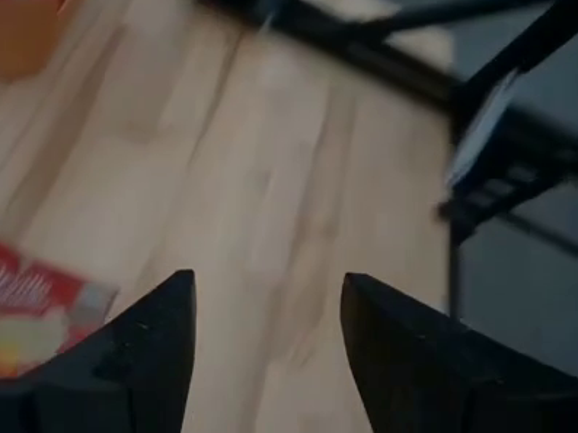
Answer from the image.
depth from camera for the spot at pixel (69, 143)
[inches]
I'd say 17.7 inches.

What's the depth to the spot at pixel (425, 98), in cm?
It's about 73.2 centimetres away.

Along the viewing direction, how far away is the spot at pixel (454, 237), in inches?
The camera is 25.1 inches from the spot at pixel (454, 237).

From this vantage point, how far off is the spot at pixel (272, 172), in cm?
Estimated at 55.0 centimetres.

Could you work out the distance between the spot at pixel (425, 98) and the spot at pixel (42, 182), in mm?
About 554 millimetres.

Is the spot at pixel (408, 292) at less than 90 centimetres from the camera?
Yes

